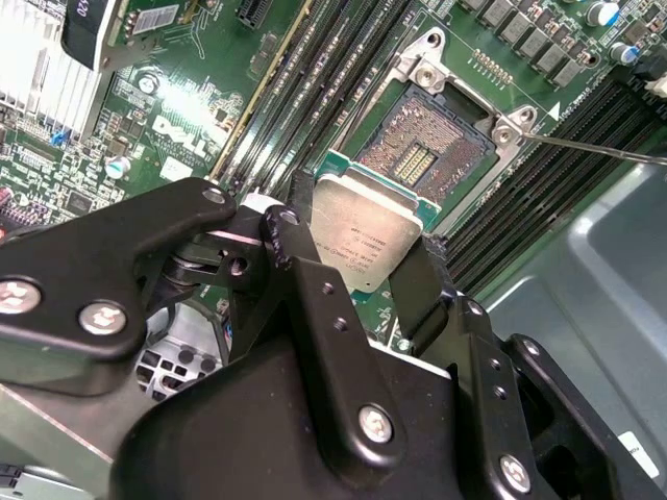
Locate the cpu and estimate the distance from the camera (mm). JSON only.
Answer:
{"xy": [367, 234], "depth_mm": 148}

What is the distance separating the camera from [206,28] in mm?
169

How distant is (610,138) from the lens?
0.189 meters

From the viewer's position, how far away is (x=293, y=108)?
0.604 ft

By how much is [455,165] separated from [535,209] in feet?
0.167

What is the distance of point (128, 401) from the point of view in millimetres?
63

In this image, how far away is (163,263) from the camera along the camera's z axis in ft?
0.310

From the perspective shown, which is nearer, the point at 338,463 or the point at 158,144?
the point at 338,463

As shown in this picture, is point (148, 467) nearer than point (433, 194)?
Yes

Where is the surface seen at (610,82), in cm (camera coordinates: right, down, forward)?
(12.0, -7.1, 17.6)

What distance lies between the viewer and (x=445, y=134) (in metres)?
0.190

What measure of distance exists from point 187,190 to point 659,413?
0.572 feet

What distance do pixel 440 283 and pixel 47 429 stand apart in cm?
10.3

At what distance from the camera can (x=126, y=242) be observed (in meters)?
0.078

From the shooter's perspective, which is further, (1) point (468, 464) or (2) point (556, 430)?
(2) point (556, 430)

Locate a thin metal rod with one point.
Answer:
(594, 148)

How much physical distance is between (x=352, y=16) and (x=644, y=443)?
19.3 centimetres

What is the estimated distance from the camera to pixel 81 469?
2.23 inches

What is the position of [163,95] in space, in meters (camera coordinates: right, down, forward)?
(-0.076, -0.068, 0.183)
